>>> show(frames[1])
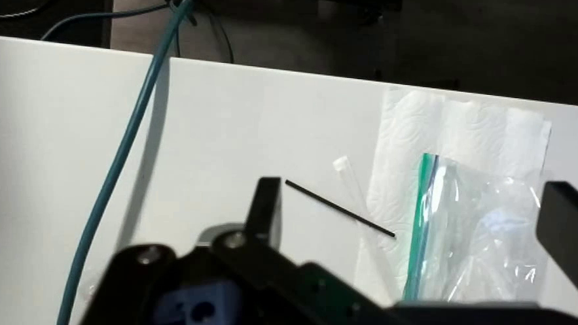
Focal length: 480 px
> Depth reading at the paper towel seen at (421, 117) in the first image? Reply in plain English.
The distance from the camera to the paper towel seen at (421, 117) in the first image is 44.6 cm.
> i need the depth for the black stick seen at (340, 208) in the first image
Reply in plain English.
Relative to the camera, the black stick seen at (340, 208) in the first image sits at a depth of 44.2 cm.
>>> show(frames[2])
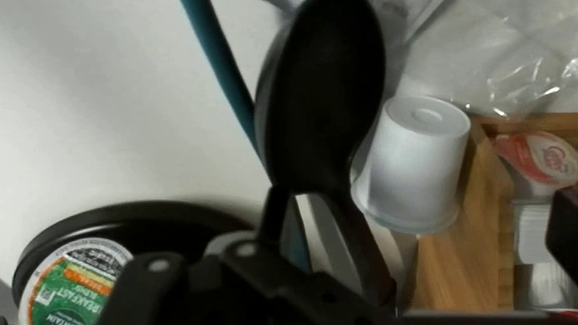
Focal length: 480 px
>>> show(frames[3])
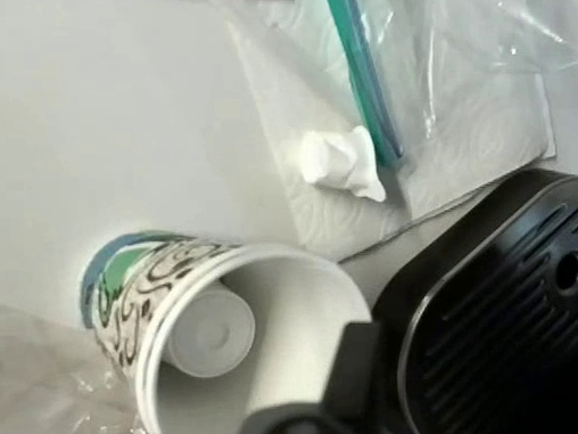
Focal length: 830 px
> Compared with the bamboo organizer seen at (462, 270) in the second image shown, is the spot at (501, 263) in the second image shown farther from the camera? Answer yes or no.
No
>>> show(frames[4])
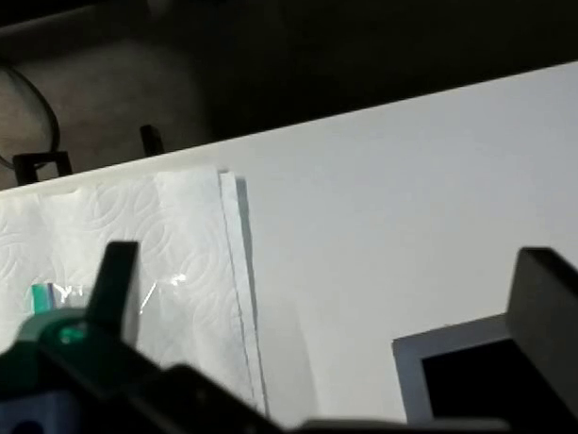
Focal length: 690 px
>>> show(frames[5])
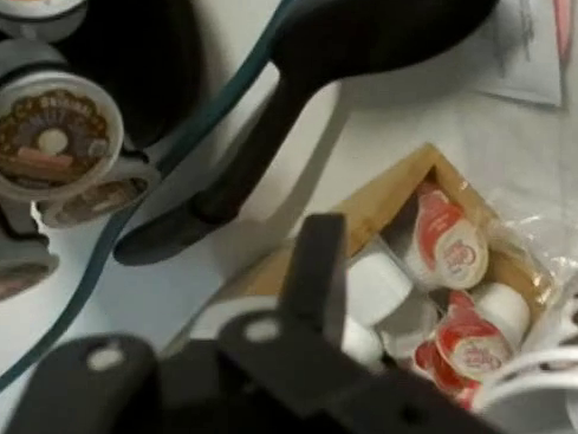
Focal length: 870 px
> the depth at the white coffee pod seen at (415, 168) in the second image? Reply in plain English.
The picture puts the white coffee pod seen at (415, 168) in the second image at a depth of 18.9 cm.
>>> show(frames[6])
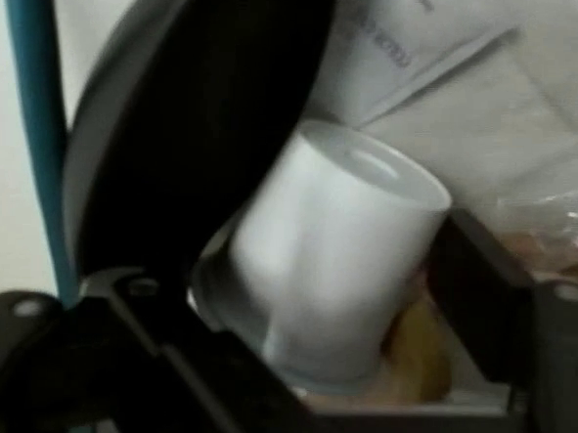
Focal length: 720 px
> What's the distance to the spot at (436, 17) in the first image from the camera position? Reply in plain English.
The depth of the spot at (436, 17) in the first image is 135.5 cm.
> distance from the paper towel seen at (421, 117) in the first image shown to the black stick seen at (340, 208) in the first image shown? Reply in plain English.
A straight line from the paper towel seen at (421, 117) in the first image shown to the black stick seen at (340, 208) in the first image shown would be 11.5 cm long.
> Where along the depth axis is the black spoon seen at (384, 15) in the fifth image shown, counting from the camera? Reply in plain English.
Measured from the camera, the black spoon seen at (384, 15) in the fifth image shown is 27.7 cm away.
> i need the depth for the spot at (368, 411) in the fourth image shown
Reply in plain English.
The depth of the spot at (368, 411) in the fourth image shown is 48.6 cm.
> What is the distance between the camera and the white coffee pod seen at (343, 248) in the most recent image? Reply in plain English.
The white coffee pod seen at (343, 248) in the most recent image is at a depth of 15.0 cm.
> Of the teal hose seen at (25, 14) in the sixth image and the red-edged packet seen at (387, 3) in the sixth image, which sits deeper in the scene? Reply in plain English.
Between the teal hose seen at (25, 14) in the sixth image and the red-edged packet seen at (387, 3) in the sixth image, the greater distance from the camera belongs to the red-edged packet.
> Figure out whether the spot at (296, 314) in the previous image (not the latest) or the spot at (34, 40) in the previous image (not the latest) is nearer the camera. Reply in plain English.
Weighing the spot at (34, 40) in the previous image (not the latest) against the spot at (296, 314) in the previous image (not the latest) for camera distance, the nearer is the spot at (296, 314) in the previous image (not the latest).
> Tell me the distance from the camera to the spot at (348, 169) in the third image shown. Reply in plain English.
Seen from the camera, the spot at (348, 169) in the third image shown lies at a depth of 43.9 cm.
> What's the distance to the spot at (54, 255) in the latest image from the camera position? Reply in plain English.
The depth of the spot at (54, 255) in the latest image is 18.4 cm.
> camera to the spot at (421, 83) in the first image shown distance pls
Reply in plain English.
In camera coordinates, the spot at (421, 83) in the first image shown has a depth of 136.6 cm.
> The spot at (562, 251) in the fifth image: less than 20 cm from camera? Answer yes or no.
No
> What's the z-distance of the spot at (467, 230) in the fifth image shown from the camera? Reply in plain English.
The spot at (467, 230) in the fifth image shown has a depth from the camera of 33.3 cm.
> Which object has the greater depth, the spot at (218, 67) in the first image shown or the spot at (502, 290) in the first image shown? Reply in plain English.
When the spot at (218, 67) in the first image shown and the spot at (502, 290) in the first image shown are compared by camera distance, the farther is the spot at (502, 290) in the first image shown.
